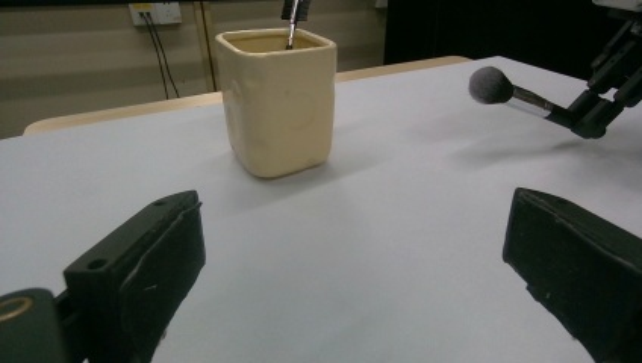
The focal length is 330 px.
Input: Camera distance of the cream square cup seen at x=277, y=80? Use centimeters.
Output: approx. 23.8 centimeters
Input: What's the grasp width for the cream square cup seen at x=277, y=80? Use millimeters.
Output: approx. 93 millimeters
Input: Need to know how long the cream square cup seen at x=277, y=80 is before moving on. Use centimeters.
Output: approx. 13.4 centimeters
